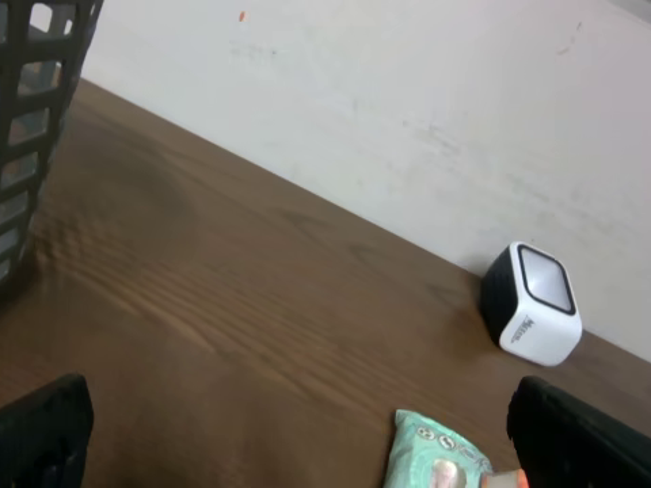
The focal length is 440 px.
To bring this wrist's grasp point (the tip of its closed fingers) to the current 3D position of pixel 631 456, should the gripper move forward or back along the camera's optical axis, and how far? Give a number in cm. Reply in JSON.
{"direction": "back", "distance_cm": 3.0}

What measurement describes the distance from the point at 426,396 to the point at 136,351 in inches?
9.49

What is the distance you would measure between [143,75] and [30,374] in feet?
1.499

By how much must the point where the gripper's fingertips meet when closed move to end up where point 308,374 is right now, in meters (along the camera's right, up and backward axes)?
(-0.006, -0.067, -0.243)

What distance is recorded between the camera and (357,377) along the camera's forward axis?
36.2cm

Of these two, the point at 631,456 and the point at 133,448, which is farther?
the point at 133,448

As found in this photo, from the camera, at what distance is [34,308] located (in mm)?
269

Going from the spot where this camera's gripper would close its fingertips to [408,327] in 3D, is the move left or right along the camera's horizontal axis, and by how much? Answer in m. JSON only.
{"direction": "right", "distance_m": 0.091}

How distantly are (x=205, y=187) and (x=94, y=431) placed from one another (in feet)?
1.025

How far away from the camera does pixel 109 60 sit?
567mm

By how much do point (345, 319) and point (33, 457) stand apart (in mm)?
349

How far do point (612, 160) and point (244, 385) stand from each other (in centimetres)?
51.7

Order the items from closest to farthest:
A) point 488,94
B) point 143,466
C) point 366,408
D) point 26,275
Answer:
1. point 143,466
2. point 26,275
3. point 366,408
4. point 488,94

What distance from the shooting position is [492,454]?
364mm

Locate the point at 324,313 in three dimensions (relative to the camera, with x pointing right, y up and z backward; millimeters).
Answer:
(-1, -65, -410)

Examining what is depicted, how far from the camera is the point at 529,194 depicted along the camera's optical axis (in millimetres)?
585

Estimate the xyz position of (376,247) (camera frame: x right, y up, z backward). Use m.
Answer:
(0.064, -0.004, -0.570)

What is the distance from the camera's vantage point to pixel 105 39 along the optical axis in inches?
21.90

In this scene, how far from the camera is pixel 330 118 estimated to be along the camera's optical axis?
1.872 ft

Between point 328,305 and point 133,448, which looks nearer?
point 133,448

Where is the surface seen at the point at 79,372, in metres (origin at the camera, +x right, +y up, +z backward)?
(-0.146, -0.076, -0.250)

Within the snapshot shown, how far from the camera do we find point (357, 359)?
0.379 m

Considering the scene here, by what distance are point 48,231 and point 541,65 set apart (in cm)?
53.7

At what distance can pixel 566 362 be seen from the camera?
0.552m

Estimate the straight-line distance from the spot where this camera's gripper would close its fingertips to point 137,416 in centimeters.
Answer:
19.4

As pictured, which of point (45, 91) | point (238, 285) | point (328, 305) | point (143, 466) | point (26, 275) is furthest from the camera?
point (328, 305)

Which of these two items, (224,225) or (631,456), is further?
(224,225)
